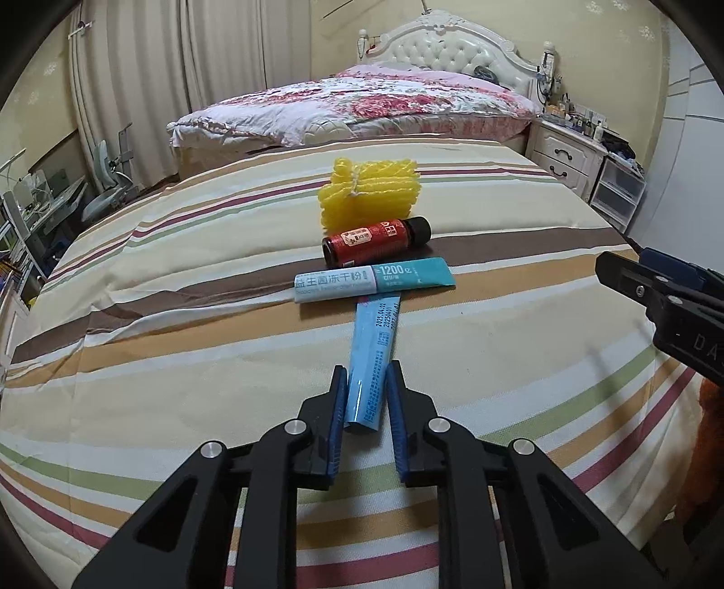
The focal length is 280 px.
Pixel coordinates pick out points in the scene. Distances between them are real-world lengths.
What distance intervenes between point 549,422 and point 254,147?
773 mm

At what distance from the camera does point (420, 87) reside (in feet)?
3.572

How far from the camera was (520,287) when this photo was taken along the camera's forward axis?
164mm

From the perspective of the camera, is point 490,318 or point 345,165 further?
point 345,165

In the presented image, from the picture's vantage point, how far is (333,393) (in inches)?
3.86

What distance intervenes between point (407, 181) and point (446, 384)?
133mm

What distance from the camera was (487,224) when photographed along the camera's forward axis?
0.210m

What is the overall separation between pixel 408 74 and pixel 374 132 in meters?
1.707

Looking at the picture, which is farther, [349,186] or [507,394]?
[349,186]

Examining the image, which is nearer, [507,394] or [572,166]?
[507,394]

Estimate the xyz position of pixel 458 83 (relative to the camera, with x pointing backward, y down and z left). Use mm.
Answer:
(-1297, -1427, -598)

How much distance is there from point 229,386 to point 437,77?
2180mm

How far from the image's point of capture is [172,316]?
0.502 ft

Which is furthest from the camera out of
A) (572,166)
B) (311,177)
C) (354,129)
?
(572,166)

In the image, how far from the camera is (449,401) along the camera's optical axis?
121 millimetres

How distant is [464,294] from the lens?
162 mm

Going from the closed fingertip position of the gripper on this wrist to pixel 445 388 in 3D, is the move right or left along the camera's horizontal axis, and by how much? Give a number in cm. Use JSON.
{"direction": "right", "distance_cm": 3.8}

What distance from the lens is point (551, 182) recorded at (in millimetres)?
279

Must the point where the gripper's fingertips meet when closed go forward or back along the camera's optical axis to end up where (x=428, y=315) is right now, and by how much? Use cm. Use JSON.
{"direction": "forward", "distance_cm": 2.2}

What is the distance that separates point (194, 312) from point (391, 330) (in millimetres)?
125

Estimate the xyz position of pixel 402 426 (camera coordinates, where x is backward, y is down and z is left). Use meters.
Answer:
(-0.080, 0.038, -0.011)

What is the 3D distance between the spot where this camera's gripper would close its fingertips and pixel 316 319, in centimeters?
4.4

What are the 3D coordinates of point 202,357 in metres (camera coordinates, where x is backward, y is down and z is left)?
(-0.135, 0.030, 0.092)

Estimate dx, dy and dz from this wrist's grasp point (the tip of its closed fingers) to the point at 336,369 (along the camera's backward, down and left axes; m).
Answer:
(0.015, -0.007, 0.012)

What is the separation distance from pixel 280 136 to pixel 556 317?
59.4 cm

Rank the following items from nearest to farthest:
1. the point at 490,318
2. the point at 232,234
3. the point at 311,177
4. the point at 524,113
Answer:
the point at 490,318
the point at 232,234
the point at 311,177
the point at 524,113

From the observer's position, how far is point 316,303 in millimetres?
159
